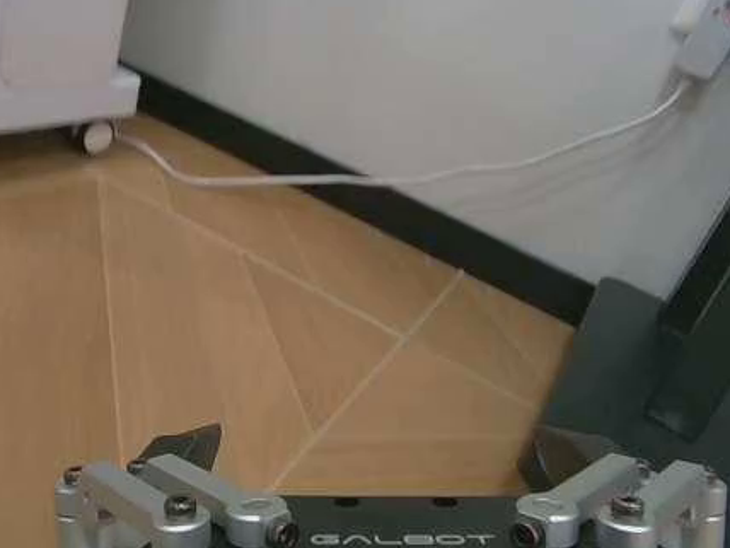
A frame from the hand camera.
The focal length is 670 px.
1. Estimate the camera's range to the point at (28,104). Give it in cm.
About 65.0 cm from the camera.
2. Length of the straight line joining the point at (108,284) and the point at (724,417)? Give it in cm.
About 53.9 cm, straight-line.
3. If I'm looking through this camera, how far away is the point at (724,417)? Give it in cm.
It's 56.5 cm away.
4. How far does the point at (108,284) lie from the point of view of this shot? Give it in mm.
The camera is 580 mm from the point at (108,284).
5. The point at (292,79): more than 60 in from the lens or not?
No
